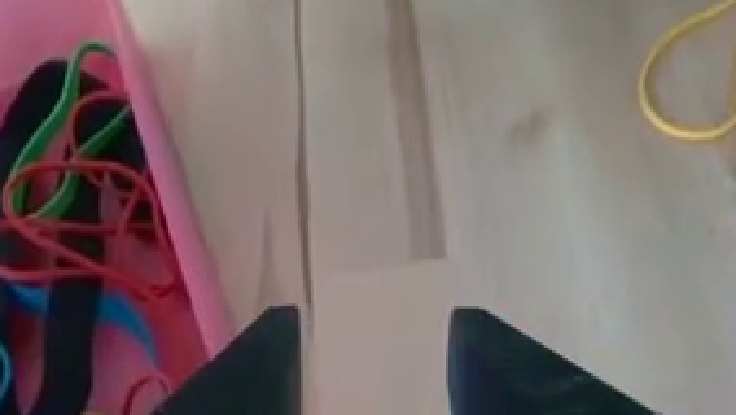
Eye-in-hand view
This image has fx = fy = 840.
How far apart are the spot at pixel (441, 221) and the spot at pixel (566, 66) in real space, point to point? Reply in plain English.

Approximately 7.2 cm.

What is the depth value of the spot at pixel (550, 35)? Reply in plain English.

Its depth is about 30.1 cm.

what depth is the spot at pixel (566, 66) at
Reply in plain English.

Approximately 29.3 cm.

